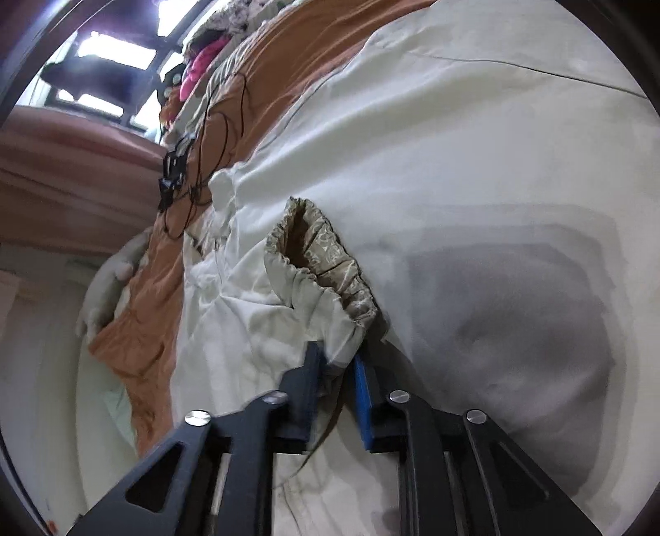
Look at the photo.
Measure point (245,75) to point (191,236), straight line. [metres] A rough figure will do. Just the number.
0.34
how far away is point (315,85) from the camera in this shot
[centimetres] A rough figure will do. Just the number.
23
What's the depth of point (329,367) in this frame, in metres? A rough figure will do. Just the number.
0.11
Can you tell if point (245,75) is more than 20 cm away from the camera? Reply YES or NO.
YES
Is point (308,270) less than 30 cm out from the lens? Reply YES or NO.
YES
